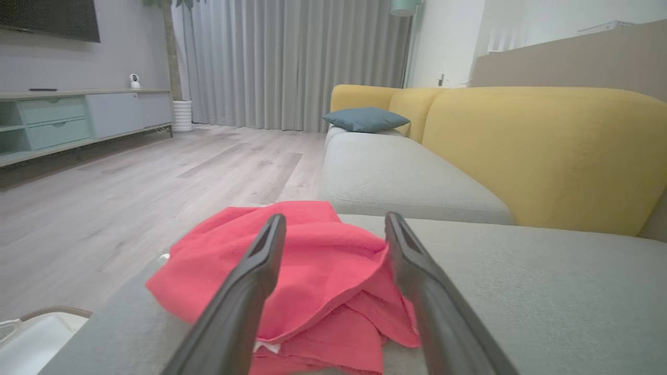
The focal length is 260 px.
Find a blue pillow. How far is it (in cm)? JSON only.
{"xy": [365, 120], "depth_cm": 172.7}
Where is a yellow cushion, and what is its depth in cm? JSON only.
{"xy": [561, 146], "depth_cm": 62.2}
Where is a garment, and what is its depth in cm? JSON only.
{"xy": [339, 267], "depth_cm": 25.3}
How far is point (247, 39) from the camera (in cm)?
337.8
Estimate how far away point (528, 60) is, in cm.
118.4
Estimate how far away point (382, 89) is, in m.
2.802
